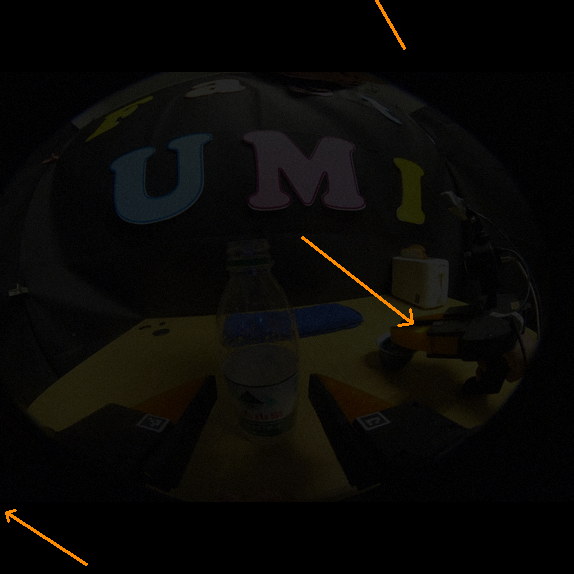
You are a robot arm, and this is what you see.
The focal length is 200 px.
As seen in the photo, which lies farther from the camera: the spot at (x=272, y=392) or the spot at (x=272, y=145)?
spot at (x=272, y=145)

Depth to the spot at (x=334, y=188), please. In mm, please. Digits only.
494

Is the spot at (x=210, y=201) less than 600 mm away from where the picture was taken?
Yes.

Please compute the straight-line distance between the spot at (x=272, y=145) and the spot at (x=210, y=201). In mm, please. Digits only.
268

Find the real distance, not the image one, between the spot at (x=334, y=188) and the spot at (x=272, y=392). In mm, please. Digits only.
583

